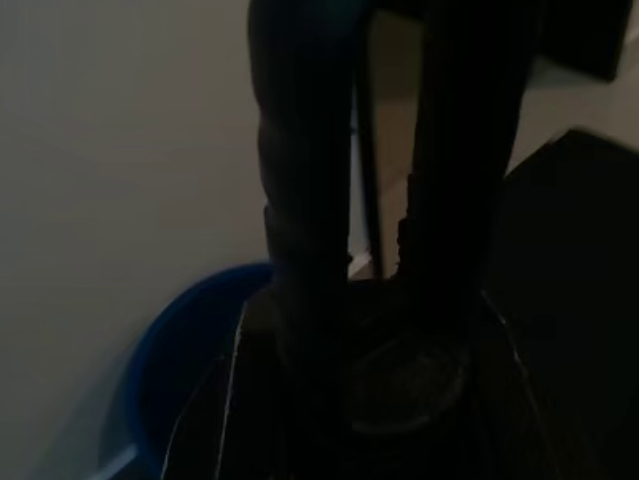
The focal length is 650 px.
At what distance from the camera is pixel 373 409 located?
0.239 feet

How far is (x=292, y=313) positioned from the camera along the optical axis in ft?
0.223

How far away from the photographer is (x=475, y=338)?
7.9 centimetres

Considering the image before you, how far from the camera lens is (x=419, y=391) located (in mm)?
74

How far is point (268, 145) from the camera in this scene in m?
0.062

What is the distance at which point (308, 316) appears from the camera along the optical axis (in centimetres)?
6.7

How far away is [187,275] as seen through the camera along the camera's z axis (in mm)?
673

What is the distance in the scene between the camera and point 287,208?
62 millimetres

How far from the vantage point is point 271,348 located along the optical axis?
0.077 meters

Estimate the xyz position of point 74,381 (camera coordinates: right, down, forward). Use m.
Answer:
(-0.244, 0.140, 0.649)
